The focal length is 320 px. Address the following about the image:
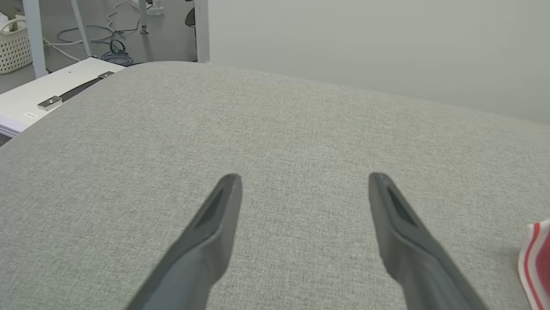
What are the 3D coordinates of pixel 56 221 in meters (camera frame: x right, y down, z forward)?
(-0.160, 0.049, 0.237)

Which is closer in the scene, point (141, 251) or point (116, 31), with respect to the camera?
point (141, 251)

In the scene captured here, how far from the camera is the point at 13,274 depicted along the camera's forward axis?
8.01 inches

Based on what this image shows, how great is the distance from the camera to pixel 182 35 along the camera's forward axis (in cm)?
159.0

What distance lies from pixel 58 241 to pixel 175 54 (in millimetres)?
1303

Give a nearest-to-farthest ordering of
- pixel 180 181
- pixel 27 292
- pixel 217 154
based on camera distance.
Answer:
pixel 27 292
pixel 180 181
pixel 217 154

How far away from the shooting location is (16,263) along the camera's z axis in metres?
0.209

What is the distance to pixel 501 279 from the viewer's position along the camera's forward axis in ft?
0.708

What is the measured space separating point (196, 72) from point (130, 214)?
266mm

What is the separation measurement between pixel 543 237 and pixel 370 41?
523 mm

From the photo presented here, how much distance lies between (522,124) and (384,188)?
449 millimetres

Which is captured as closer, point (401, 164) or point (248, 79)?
point (401, 164)

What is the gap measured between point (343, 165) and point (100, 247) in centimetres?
20.8

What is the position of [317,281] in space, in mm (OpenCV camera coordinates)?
(28, 84, 210)

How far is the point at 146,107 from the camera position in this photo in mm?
365

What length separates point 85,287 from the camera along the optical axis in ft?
0.654

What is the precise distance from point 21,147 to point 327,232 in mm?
301

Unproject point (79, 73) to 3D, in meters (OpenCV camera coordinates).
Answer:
(-0.493, -0.206, 0.824)

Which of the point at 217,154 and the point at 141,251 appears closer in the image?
the point at 141,251

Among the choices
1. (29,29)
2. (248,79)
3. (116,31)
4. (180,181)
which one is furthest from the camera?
(116,31)

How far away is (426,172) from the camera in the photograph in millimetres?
299

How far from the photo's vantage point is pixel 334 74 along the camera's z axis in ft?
2.311

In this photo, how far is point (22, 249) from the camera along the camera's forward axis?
0.713 feet
